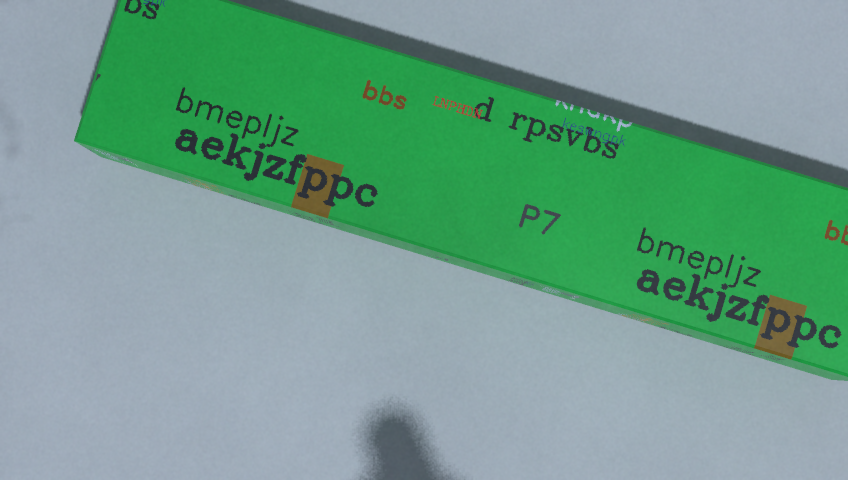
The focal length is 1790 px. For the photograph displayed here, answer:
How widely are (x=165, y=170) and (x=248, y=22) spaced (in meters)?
0.044

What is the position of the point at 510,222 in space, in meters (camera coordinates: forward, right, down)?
(0.452, 0.022, -0.004)

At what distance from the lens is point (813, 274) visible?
45.1 cm

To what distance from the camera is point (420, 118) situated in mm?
454

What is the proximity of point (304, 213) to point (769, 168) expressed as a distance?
0.119 m

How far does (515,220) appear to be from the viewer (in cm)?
45.2

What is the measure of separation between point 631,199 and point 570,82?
0.179ft

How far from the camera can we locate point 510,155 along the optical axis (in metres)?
0.453

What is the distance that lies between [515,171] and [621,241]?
0.032 meters

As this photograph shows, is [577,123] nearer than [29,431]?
Yes

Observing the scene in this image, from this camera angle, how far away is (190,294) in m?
0.491

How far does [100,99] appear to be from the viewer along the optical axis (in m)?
0.455

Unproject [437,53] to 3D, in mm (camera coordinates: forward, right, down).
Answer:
(495, 4, -52)

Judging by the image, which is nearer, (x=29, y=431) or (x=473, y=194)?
(x=473, y=194)

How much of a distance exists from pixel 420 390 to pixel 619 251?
7.3 cm

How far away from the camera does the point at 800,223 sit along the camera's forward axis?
0.452 meters

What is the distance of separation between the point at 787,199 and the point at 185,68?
0.156 metres

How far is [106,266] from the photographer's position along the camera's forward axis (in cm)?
49.1

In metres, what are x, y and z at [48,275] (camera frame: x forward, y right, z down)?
(0.491, -0.103, 0.010)

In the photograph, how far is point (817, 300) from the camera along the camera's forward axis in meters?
0.451
